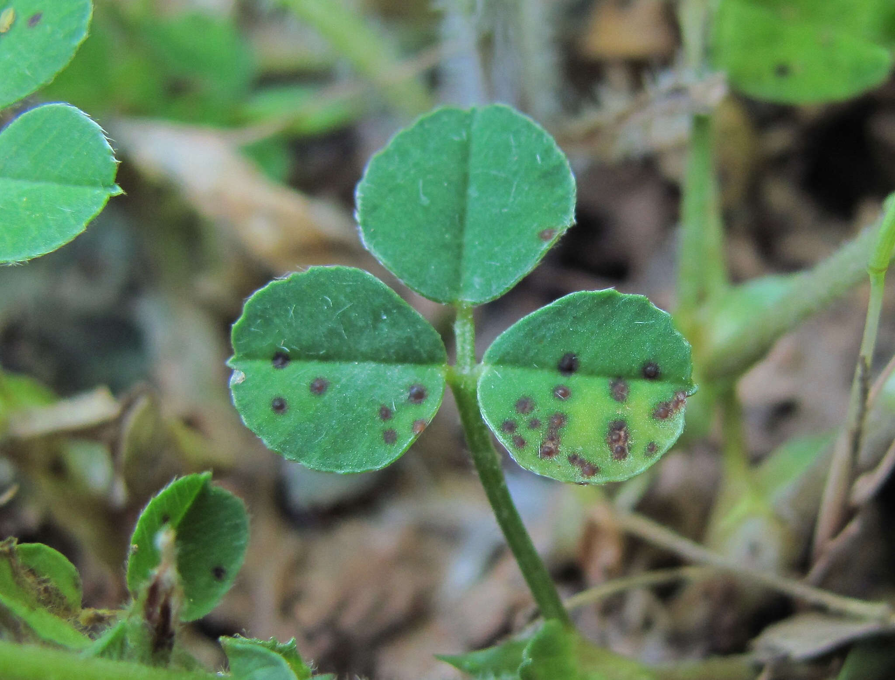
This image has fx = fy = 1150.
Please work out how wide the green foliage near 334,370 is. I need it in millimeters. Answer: 11 mm.
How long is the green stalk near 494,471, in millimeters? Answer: 16 mm.
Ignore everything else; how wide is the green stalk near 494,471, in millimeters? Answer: 1 mm.
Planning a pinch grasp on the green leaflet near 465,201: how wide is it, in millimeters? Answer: 11 mm.
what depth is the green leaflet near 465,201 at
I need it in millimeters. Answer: 61 mm.
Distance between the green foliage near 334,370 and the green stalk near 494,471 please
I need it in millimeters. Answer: 9 mm.
